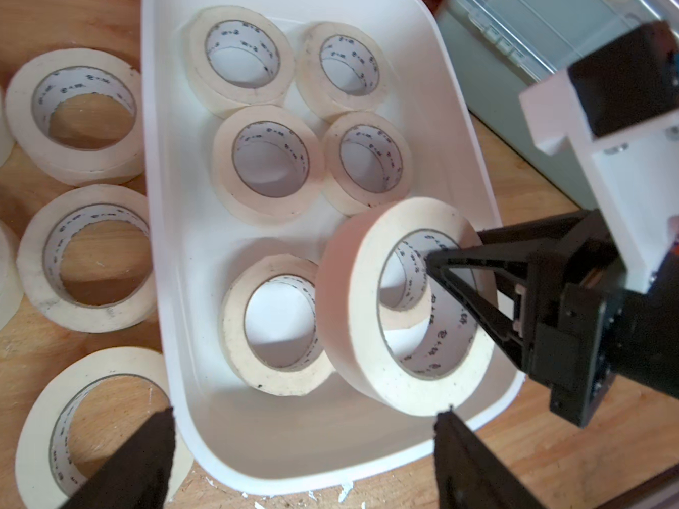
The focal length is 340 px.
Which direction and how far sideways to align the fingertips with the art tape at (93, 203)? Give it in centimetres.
left by 16.9
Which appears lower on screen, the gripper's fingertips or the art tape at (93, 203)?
the gripper's fingertips
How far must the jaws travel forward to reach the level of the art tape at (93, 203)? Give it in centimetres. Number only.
20.0
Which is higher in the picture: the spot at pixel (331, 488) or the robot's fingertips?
the robot's fingertips
